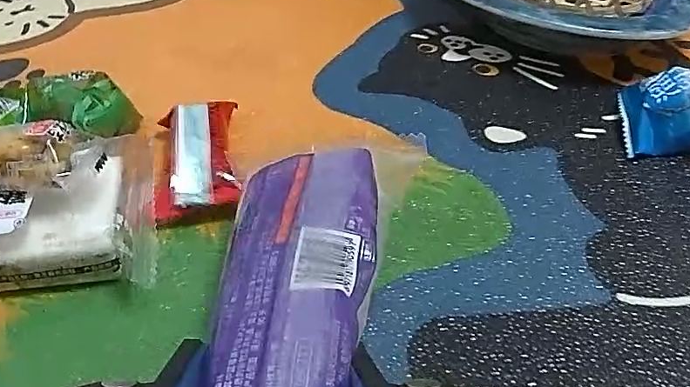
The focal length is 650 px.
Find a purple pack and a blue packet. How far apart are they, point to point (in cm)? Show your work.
Purple pack: pixel (302, 255), depth ≈ 14.2 cm
Blue packet: pixel (679, 110), depth ≈ 22.8 cm
Gap across the image ≈ 16.9 cm
Depth gap = 22.8 − 14.2 = 8.6 cm
Distance = √(gap across the image² + depth gap²) = √(16.9² + 8.6²) = 19.0 cm
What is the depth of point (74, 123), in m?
0.247
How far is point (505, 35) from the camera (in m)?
0.327
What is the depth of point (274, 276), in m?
0.140
